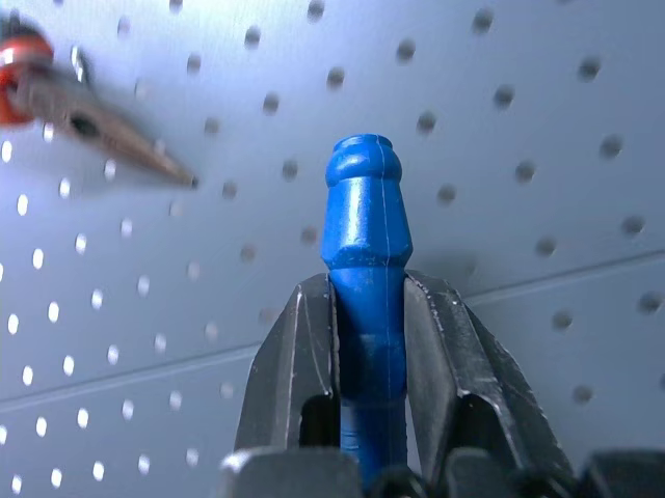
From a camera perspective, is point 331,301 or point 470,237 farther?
point 470,237

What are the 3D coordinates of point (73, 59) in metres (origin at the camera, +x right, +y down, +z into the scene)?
(-0.096, -0.071, 0.150)

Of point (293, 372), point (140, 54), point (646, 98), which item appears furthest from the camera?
point (140, 54)

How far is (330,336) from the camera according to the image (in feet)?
0.237

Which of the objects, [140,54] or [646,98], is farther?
[140,54]

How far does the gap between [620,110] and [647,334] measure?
0.070 metres

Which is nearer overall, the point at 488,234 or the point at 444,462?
the point at 444,462

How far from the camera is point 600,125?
0.126 metres

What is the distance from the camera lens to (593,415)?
13.0cm

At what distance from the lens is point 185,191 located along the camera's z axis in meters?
0.148

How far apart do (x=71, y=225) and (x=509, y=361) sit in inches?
6.30

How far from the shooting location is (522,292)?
133 mm

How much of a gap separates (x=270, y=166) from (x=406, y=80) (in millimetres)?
54

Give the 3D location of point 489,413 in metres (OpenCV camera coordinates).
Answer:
(0.023, 0.023, 0.059)

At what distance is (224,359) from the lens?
14.9 cm

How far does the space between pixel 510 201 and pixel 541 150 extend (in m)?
0.018

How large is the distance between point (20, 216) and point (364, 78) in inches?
5.63

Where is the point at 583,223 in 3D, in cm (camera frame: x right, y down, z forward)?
(7.9, -0.9, 12.8)

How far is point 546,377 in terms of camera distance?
13.2cm

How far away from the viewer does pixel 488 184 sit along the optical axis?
0.132m

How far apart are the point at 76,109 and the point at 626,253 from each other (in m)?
0.179

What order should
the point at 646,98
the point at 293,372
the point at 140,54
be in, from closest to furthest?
the point at 293,372 < the point at 646,98 < the point at 140,54

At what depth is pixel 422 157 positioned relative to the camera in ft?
0.442
